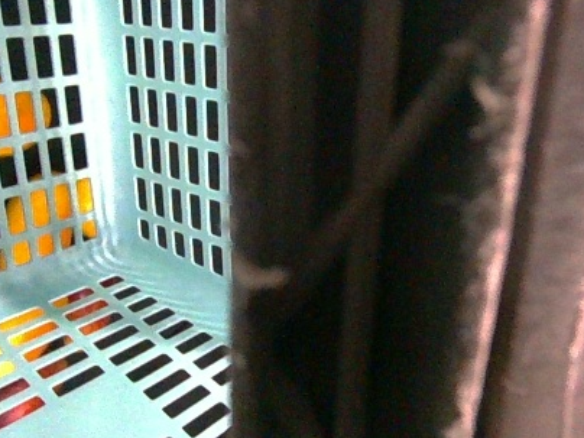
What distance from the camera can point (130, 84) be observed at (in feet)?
1.089

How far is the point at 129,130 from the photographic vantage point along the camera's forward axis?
1.131 ft

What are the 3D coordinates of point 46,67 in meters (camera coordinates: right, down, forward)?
(-0.134, -0.083, 0.318)

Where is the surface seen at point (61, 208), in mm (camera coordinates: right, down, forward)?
(-137, -6, 350)

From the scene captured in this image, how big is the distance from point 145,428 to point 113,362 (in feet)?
0.166

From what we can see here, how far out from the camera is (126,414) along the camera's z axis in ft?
0.860

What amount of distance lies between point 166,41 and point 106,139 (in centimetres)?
7.9

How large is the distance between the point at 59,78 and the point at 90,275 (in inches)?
4.60

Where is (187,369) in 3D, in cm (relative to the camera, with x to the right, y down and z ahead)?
(-5.1, 7.4, 28.8)

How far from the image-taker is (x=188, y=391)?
0.275 metres

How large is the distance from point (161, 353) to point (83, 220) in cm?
11.1

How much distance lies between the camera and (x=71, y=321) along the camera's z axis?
32.3 centimetres

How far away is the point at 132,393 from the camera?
0.273 meters

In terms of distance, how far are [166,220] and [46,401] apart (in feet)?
0.395

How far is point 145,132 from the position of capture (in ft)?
1.111

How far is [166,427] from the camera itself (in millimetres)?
254

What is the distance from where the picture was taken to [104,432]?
0.252m
